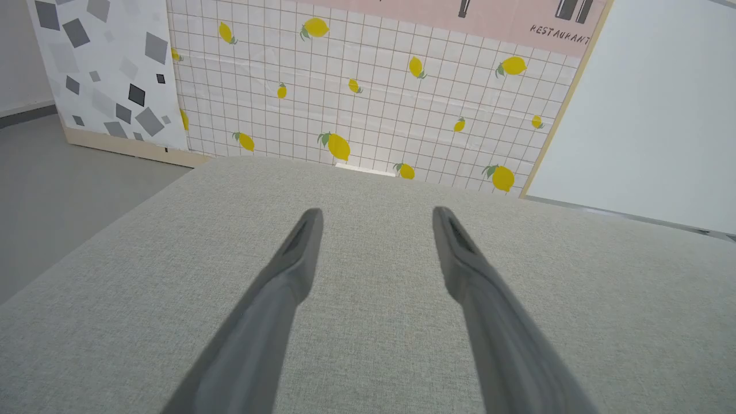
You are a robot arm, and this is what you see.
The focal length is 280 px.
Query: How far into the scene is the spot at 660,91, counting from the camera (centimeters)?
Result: Roughly 95.7 centimeters
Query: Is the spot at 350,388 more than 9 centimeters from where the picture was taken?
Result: Yes
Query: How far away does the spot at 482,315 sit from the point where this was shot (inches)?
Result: Roughly 2.6 inches
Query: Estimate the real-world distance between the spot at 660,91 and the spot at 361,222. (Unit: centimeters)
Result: Roughly 129.4 centimeters
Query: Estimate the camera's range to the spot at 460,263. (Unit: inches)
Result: Roughly 3.1 inches
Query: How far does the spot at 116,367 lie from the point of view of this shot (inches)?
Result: Roughly 7.1 inches
